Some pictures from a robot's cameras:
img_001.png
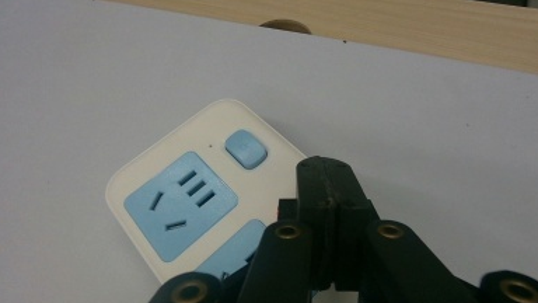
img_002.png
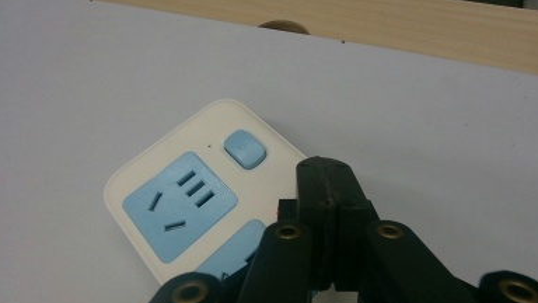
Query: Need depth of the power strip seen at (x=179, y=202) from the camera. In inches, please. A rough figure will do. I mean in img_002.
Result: 5 in
